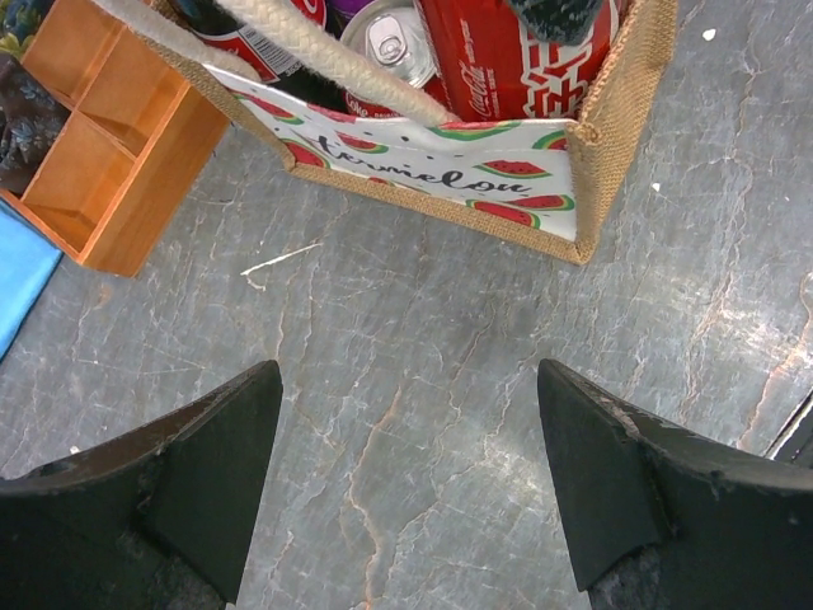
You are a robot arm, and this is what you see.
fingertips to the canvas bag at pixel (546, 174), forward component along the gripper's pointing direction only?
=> 9.1cm.
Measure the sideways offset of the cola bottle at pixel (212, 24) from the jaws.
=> Left 8.3cm.
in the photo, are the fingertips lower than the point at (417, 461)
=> No.
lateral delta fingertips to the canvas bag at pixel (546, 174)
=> Right 5.8cm.
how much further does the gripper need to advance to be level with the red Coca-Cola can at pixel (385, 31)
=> 15.7cm.
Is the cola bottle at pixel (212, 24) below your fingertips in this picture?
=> No.
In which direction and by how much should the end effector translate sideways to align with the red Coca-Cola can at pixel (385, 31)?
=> Left 0.9cm.
